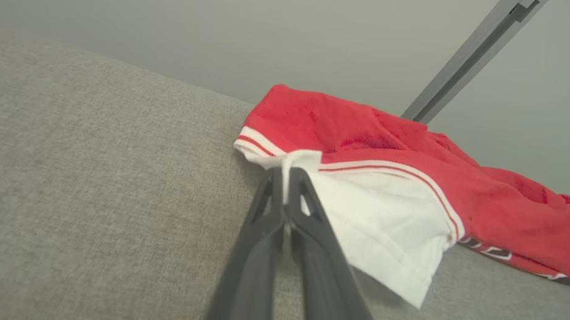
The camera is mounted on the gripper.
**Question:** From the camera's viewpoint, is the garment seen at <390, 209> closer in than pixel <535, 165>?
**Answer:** Yep.

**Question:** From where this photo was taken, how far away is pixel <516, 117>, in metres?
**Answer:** 0.561 metres.

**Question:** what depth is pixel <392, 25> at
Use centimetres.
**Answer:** 43.9 centimetres.

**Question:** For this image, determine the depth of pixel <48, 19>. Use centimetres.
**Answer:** 43.7 centimetres.

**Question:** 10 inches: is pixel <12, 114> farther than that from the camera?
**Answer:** Nope.

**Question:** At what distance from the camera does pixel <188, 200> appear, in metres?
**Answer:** 0.151 metres.

